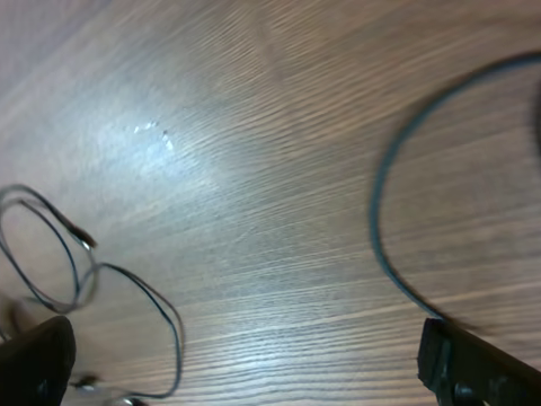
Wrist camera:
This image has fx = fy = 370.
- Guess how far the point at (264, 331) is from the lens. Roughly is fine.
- 294 mm.
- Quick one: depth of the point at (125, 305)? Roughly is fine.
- 341 mm.
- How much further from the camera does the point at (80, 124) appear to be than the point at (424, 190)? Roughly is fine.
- 73 mm.
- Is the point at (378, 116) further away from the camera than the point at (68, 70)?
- No.
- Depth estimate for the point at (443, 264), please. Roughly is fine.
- 230 mm.
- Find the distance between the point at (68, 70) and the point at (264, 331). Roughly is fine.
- 260 mm.
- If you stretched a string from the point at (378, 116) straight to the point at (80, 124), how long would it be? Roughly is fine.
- 233 mm.
